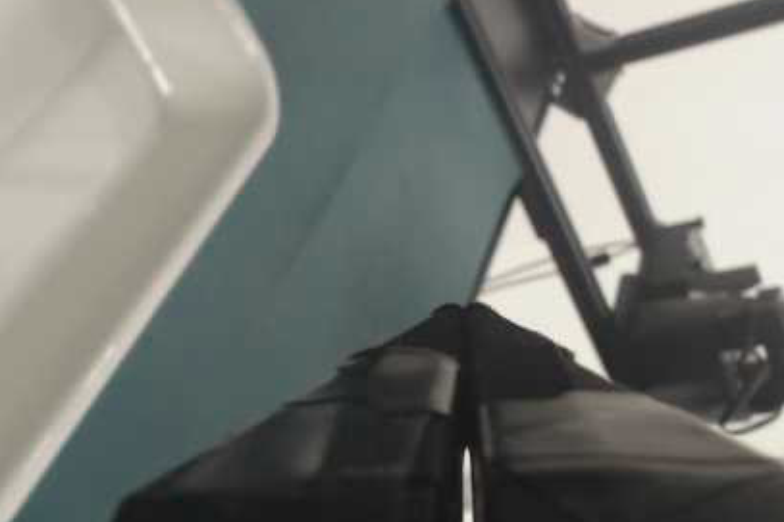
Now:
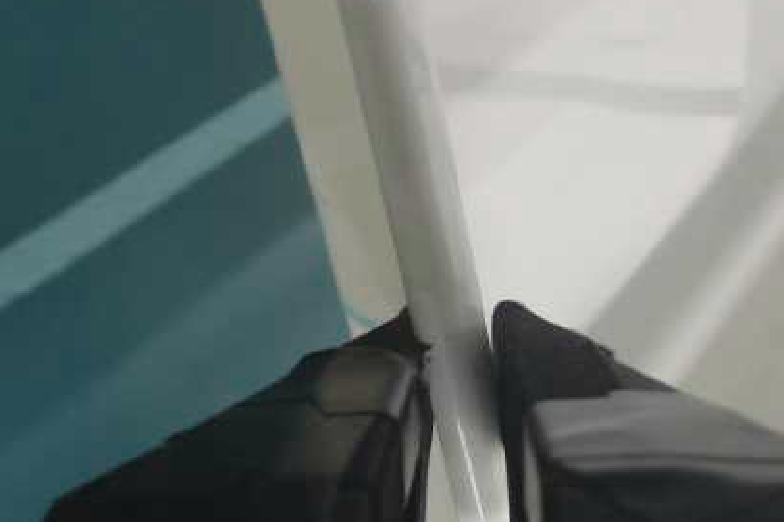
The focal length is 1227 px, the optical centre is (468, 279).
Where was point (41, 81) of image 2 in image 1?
out of view
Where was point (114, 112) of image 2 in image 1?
out of view
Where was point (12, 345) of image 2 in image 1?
out of view
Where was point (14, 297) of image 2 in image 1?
out of view
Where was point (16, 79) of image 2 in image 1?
out of view
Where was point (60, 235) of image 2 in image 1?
out of view
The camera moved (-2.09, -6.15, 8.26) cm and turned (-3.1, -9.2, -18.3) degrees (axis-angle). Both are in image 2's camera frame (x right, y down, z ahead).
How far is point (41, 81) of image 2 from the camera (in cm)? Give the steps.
In image 1: out of view, so can't triangulate
Depth by eye ≈ 26.4 cm
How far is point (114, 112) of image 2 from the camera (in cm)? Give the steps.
In image 1: out of view, so can't triangulate
Depth by eye ≈ 28.1 cm
